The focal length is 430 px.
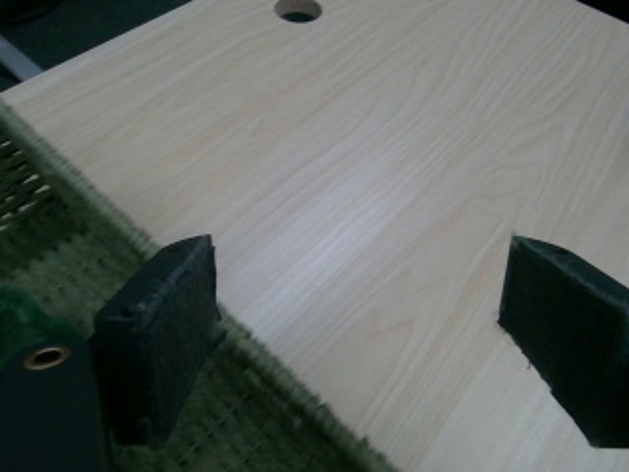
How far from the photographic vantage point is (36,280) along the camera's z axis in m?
0.263

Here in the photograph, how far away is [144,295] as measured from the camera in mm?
74

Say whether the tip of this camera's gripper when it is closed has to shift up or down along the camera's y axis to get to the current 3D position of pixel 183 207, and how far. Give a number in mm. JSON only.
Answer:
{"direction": "up", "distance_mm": 28}

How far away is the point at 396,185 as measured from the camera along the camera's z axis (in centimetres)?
32.3

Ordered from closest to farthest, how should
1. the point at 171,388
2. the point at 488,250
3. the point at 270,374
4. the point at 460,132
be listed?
the point at 171,388 → the point at 270,374 → the point at 488,250 → the point at 460,132

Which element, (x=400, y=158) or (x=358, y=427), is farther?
(x=400, y=158)

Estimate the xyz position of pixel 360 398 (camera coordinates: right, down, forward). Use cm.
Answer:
(2.6, 9.2, 24.1)

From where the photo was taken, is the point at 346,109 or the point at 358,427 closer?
the point at 358,427

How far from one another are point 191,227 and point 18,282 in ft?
0.352

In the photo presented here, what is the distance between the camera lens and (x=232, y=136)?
0.340 meters

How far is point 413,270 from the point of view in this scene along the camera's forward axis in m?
0.286

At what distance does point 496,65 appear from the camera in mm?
410

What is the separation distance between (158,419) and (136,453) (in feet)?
0.583

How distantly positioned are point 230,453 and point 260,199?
16.5 cm

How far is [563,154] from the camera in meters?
0.352

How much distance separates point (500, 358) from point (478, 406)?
33 mm

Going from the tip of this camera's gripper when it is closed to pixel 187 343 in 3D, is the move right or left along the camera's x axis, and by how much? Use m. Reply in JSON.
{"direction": "left", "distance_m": 0.037}

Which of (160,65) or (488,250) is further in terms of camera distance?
(160,65)

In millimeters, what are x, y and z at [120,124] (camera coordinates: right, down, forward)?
(-153, -88, 340)

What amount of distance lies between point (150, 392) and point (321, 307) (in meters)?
0.201

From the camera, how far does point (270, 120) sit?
1.157ft

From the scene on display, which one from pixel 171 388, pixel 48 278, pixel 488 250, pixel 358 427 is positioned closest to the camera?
pixel 171 388

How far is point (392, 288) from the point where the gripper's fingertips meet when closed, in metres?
0.171

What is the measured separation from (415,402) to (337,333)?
0.195ft

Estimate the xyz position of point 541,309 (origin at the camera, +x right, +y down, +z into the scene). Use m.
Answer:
(0.048, 0.015, 0.088)

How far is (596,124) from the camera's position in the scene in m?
0.374

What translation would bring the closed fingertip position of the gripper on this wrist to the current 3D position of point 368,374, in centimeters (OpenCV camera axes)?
(2.0, 7.3, 13.4)
